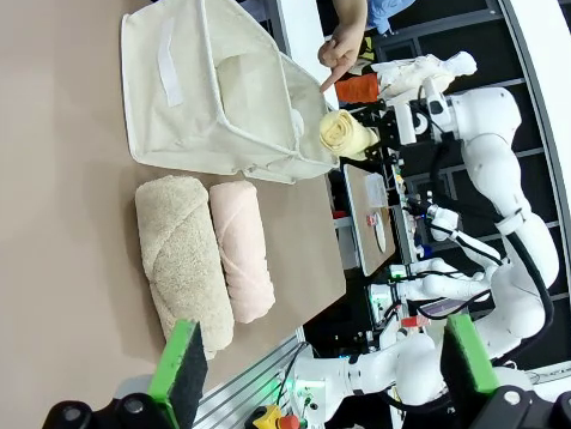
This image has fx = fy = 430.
<question>What distance is the cream towel at (242, 249) from the camera at? Report lengths in cm. No need to be exact. Use a full sentence.</question>
<answer>Measured from the camera, the cream towel at (242, 249) is 65 centimeters away.</answer>
<question>Range to the surface at (13, 188)? Report lengths in cm. No need to be exact. Use a full sentence.</question>
<answer>From the viewpoint of this photo, the surface at (13, 188) is 35 centimeters away.</answer>
<question>Find the real distance, not the image one, between the cream towel at (242, 249) and the tan towel at (182, 260). Report lengths in cm. No need to be exact. Use a full sentence.</question>
<answer>The Euclidean distance from the cream towel at (242, 249) to the tan towel at (182, 260) measures 18 centimeters.</answer>
<question>camera to the tan towel at (182, 260) distance pls
Report lengths in cm. No need to be exact. Use a full sentence.</question>
<answer>The z-distance from the camera to the tan towel at (182, 260) is 48 centimeters.</answer>
<question>If I'm looking through this camera, how far away is the surface at (96, 276)? Report lengths in cm. No need to be exact. Use a full sentence.</question>
<answer>From the look of it, the surface at (96, 276) is 43 centimeters from the camera.</answer>
<question>For the surface at (451, 0) and the surface at (80, 339), how much farther from the camera is the first? Report lengths in cm. No need to be exact. Use a full sentence.</question>
<answer>The front-to-back separation from the surface at (80, 339) back to the surface at (451, 0) is 345 centimeters.</answer>
<question>In three-dimensional space, how far apart are the surface at (180, 91) and the surface at (80, 339)? Report lengths in cm. No need to be exact. Use a full sentence.</question>
<answer>Taking depth into account, the surface at (180, 91) and the surface at (80, 339) are 30 centimeters apart.</answer>
